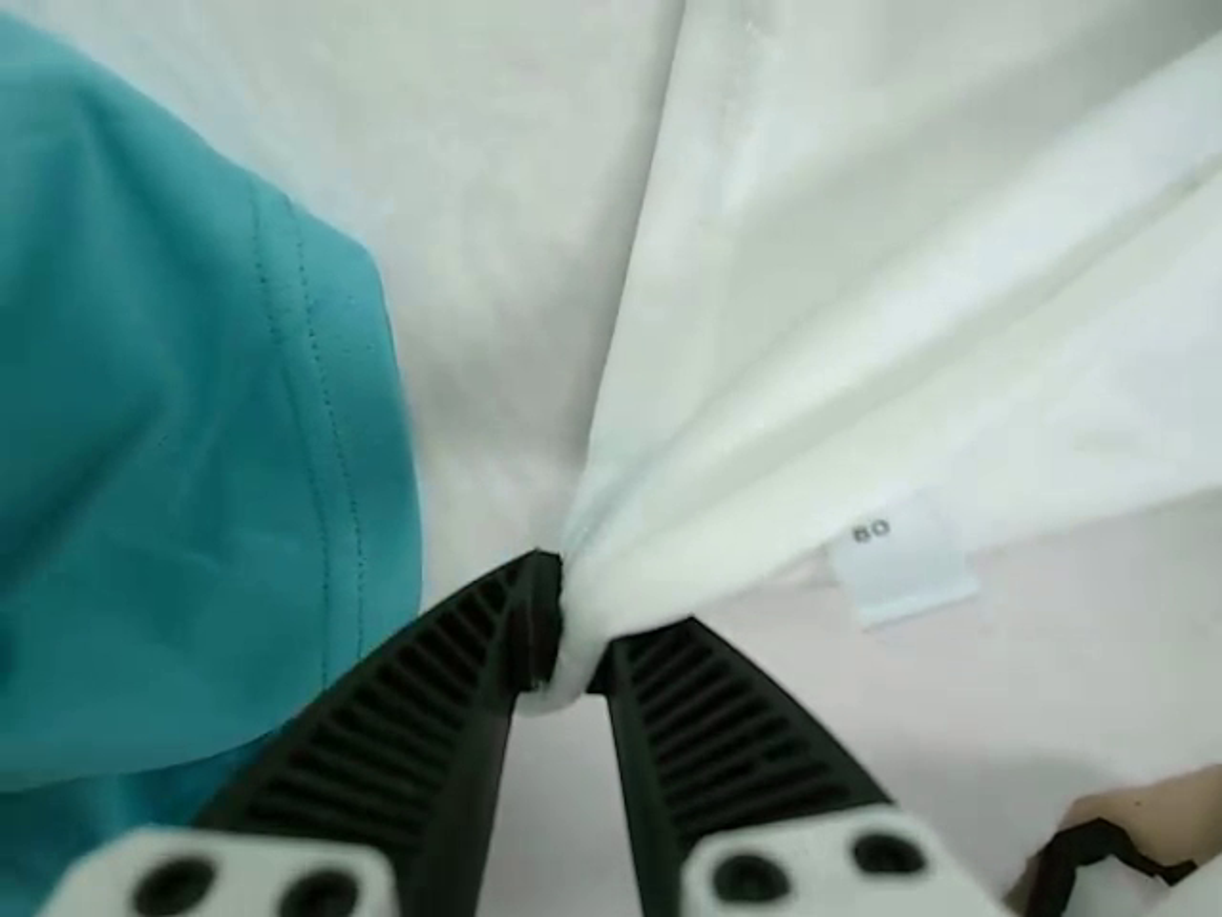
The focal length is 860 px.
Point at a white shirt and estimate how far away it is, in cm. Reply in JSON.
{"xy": [858, 285], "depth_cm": 15.7}
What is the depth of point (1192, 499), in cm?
17.5
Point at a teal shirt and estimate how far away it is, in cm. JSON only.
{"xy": [172, 440], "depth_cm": 16.8}
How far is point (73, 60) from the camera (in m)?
0.140
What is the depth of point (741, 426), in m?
0.153
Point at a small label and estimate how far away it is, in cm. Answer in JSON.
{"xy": [898, 566], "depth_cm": 18.0}
